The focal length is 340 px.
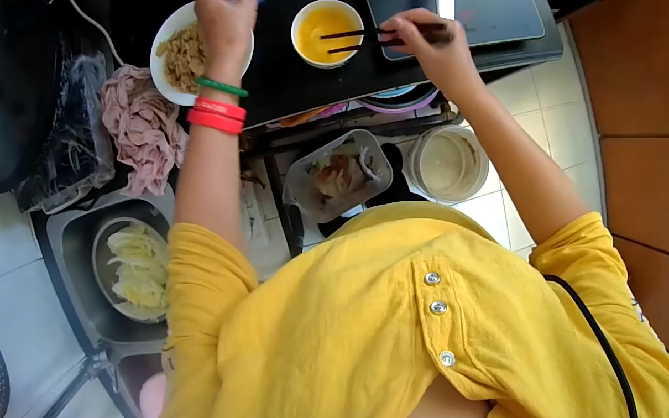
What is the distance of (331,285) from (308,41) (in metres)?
0.368

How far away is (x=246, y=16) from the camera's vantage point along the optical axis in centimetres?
31.7

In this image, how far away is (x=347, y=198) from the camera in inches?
46.17

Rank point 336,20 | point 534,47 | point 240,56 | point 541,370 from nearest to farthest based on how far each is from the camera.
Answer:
point 541,370 < point 240,56 < point 336,20 < point 534,47

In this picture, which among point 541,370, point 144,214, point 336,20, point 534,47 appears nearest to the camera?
point 541,370

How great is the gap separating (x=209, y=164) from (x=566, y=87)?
1633mm

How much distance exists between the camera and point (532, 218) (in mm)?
348

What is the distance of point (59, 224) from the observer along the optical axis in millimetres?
547

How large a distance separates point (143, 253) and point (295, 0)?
1.931 ft

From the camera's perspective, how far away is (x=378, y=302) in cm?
23.3

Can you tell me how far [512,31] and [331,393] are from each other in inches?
21.94

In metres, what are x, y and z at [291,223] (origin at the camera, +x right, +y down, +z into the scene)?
(-0.167, 0.058, 1.317)

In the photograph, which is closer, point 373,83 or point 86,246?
point 373,83

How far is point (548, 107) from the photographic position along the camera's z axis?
1.313m

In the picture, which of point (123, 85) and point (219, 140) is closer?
point (219, 140)

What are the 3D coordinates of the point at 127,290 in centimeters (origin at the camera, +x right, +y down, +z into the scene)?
(-44.7, 18.2, 62.1)

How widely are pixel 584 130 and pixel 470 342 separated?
165.3 cm

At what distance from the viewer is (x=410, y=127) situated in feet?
4.189

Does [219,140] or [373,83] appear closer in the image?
[219,140]

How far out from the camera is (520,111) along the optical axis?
4.387ft

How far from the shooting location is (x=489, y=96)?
0.311 metres

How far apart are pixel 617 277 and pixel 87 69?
0.796 metres

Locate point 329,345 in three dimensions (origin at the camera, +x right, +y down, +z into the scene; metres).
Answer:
(-0.004, 0.090, 0.213)
